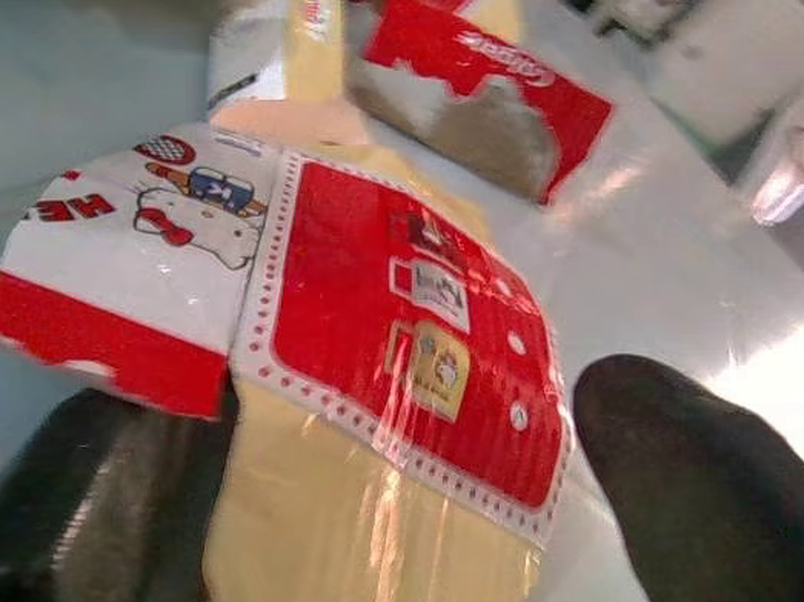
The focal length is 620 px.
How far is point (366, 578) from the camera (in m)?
0.086
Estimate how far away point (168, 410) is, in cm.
7.9
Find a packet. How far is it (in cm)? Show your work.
Pixel: (385, 510)
Edge pixels: (85, 165), (527, 592)
Span in pixels = sqrt((527 - 85)^2 + (592 - 165)^2) = 615 px
Physical span: about 9.7 cm
Depth = focal length * physical span / span in pixels = 620 * 9.7 / 615 = 9.8 cm
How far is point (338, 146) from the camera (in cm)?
14.9
